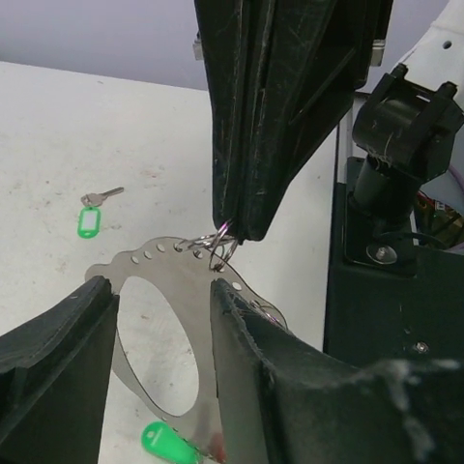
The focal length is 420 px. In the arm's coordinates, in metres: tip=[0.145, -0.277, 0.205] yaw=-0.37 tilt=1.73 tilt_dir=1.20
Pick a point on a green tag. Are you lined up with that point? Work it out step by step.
Green tag: pixel (162, 444)
Where the gripper would land, going straight down: below the image
Offset right in the image ≈ 0.002 m
Offset up in the image ≈ 0.021 m
Image right, in the arm's axes = (cos(yaw), sin(yaw)) = (cos(-0.37), sin(-0.37)) = (0.932, -0.362)
Image up, in the arm's axes = (-sin(yaw), cos(yaw)) = (0.362, 0.932)
Move = offset right × image right + offset up × image up = 0.002 × (0.932, -0.362) + 0.021 × (0.362, 0.932) = (0.009, 0.019) m
Goal = tip + move = (0.145, -0.277) + (0.009, 0.019) = (0.154, -0.258) m
Distance to move = √(0.009² + 0.019²) = 0.021 m
Lined up (within 0.02 m)? 0.021 ≥ 0.02, so no
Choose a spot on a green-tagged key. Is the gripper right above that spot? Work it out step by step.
Green-tagged key: pixel (89, 215)
Where the gripper would land, going straight down: below the image
Offset right in the image ≈ -0.088 m
Offset up in the image ≈ 0.265 m
Image right, in the arm's axes = (cos(yaw), sin(yaw)) = (cos(-0.37), sin(-0.37)) = (0.932, -0.362)
Image up, in the arm's axes = (-sin(yaw), cos(yaw)) = (0.362, 0.932)
Move = offset right × image right + offset up × image up = -0.088 × (0.932, -0.362) + 0.265 × (0.362, 0.932) = (0.014, 0.279) m
Goal = tip + move = (0.145, -0.277) + (0.014, 0.279) = (0.159, 0.002) m
Distance to move = √(0.014² + 0.279²) = 0.279 m
Lined up (within 0.02 m)? 0.279 ≥ 0.02, so no
